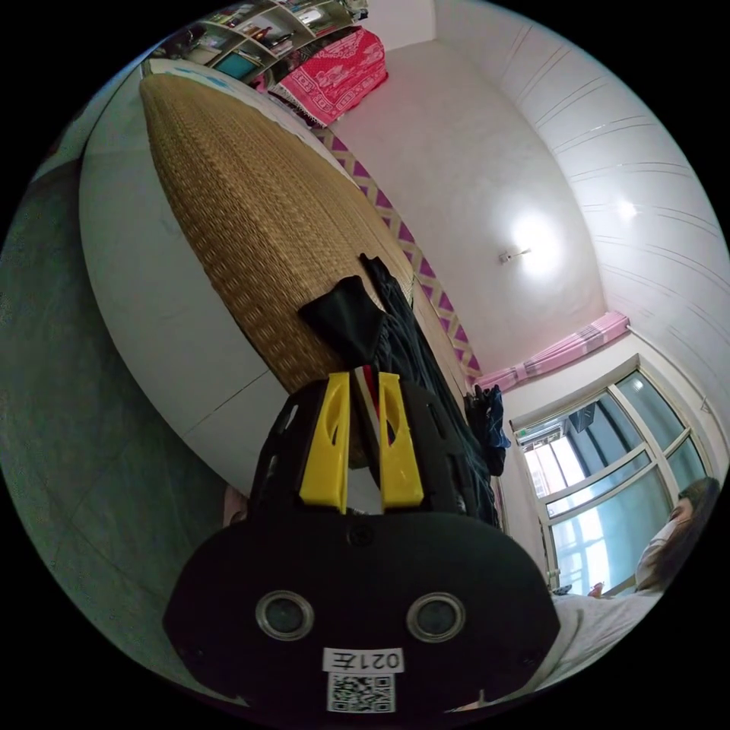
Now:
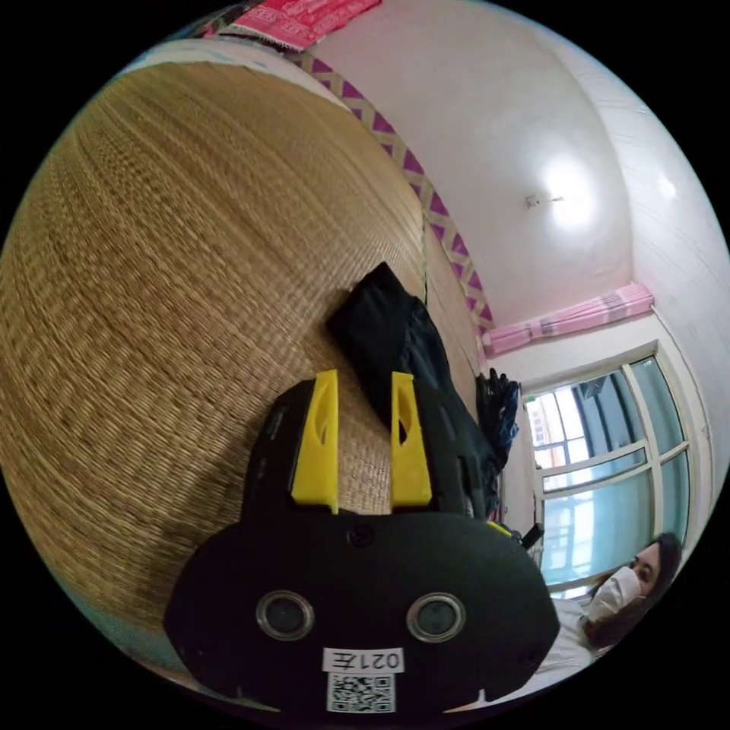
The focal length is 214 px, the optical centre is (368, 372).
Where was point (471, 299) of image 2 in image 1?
[459, 351]
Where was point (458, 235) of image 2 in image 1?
[444, 293]
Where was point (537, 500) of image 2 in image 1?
[544, 526]
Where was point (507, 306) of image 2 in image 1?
[492, 355]
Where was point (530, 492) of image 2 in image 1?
[534, 518]
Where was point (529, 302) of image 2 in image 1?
[512, 348]
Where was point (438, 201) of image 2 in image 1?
[426, 266]
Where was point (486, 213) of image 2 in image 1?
[466, 272]
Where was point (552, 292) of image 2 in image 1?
[531, 336]
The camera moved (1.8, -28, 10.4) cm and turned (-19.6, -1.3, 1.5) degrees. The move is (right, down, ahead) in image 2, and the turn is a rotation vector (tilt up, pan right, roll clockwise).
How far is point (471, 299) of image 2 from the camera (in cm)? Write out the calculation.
Same point in image 1: (459, 351)
Lens distortion: too large to triangulate
Depth by eye ≈ 195.9 cm
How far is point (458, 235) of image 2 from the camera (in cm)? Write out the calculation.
Same point in image 1: (444, 293)
Lens distortion: too large to triangulate
Depth by eye ≈ 150.1 cm
